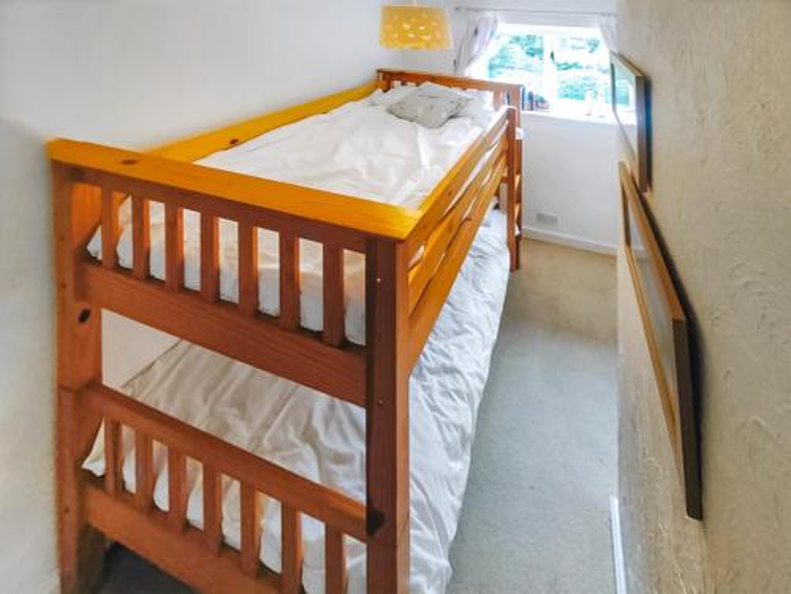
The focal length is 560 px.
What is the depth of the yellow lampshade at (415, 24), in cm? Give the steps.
Endpoints: (379, 25), (449, 28)
True size ≈ 30.9 cm
Size in pixels = √((449 - 379)² + (28 - 25)²) = 70 px
Distance = focal length · true size / size in pixels = 560 · 30.9 / 70 = 247.2 cm
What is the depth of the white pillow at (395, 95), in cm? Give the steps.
Endpoints: (368, 98), (416, 87)
True size ≈ 28.2 cm
Size in pixels = √((416 - 368)² + (98 - 87)²) = 49 px
Distance = focal length · true size / size in pixels = 560 · 28.2 / 49 = 322.3 cm
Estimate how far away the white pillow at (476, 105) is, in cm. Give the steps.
Endpoints: (458, 114), (493, 114)
True size ≈ 19.3 cm
Size in pixels = 493 - 458 = 35 px
Distance = focal length · true size / size in pixels = 560 · 19.3 / 35 = 308.8 cm
